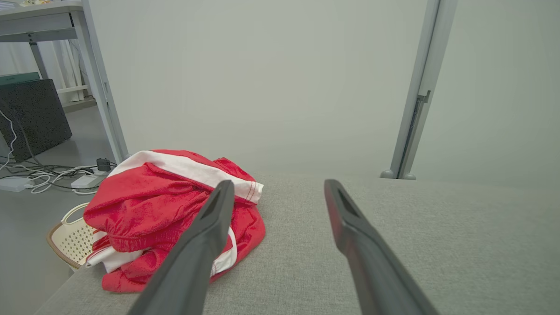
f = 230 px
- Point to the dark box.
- column 27, row 117
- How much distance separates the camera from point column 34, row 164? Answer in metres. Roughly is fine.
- around 1.37 metres
